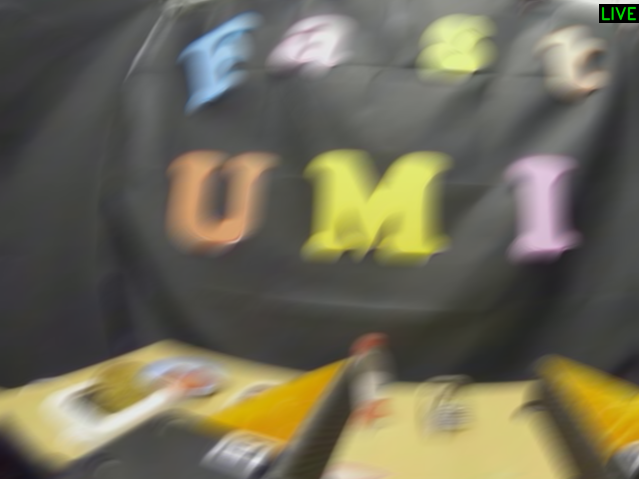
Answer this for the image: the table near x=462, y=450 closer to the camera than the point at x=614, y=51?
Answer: Yes
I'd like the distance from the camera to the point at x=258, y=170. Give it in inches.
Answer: 43.2 inches
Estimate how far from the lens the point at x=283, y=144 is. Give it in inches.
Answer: 42.5 inches
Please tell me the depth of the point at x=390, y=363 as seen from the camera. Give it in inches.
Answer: 38.5 inches
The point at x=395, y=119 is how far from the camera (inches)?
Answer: 38.6 inches
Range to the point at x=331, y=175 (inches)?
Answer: 40.7 inches
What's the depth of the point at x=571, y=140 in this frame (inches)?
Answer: 32.5 inches
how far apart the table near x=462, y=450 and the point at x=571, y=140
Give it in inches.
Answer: 38.4 inches
